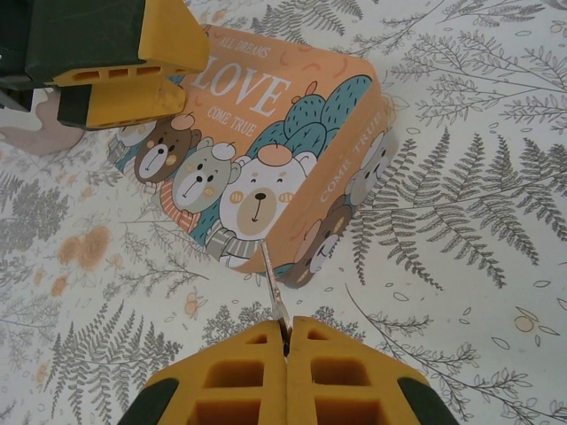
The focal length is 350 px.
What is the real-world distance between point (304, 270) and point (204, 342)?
0.10 m

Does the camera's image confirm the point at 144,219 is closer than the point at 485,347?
No

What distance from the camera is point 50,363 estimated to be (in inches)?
12.59

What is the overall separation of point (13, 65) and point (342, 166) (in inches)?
5.70

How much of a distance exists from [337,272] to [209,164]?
10.4cm

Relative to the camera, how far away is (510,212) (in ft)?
0.62

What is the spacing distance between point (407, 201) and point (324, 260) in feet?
0.21

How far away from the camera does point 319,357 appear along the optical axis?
2.85 inches

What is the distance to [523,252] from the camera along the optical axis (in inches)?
7.03

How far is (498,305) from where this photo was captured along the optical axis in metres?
0.17

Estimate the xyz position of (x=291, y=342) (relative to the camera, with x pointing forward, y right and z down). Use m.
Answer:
(0.078, 0.002, 0.029)

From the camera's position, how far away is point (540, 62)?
0.686 ft

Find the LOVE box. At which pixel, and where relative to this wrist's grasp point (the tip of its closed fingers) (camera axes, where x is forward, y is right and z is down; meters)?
[266, 150], offset (0.094, -0.010, -0.067)

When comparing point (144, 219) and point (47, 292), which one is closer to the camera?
point (144, 219)

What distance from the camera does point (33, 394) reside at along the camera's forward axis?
31.6cm

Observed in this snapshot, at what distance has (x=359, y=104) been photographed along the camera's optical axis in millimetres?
172

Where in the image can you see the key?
(273, 282)

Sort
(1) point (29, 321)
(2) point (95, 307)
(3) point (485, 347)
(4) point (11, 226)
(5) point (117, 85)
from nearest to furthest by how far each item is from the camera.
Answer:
1. (3) point (485, 347)
2. (5) point (117, 85)
3. (2) point (95, 307)
4. (1) point (29, 321)
5. (4) point (11, 226)

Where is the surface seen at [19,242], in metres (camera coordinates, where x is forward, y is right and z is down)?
(0.429, -0.329, 0.038)
